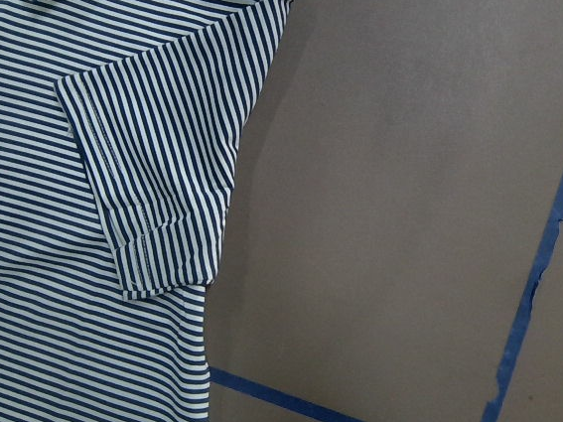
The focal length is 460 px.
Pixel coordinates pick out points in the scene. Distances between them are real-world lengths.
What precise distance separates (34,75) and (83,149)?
0.067m

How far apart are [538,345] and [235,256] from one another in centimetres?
21.2

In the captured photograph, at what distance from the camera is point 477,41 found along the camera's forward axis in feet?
1.024

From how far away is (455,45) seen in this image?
1.027ft

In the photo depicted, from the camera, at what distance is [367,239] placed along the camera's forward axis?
313 millimetres

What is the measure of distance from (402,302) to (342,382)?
0.223ft

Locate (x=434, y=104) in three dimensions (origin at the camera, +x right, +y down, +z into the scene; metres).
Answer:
(0.105, -0.073, 0.313)

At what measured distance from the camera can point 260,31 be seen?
304 mm

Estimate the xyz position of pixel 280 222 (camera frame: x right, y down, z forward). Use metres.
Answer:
(-0.001, 0.008, 0.317)

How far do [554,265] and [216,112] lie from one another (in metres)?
0.248

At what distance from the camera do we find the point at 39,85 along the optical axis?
0.324m

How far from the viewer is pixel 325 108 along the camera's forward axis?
0.317 metres

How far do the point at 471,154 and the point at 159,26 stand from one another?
0.768 feet

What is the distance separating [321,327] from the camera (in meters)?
0.313

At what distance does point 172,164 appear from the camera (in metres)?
0.307

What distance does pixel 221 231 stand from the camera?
30.4cm

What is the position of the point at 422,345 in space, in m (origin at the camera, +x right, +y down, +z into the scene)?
(0.095, 0.090, 0.309)

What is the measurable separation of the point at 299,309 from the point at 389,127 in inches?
5.49
